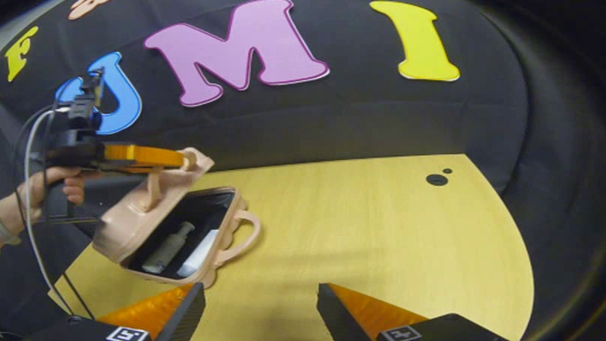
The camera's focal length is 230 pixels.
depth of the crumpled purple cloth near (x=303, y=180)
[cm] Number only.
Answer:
Crumpled purple cloth not visible.
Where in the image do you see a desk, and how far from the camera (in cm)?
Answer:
(x=372, y=239), 39.5 cm
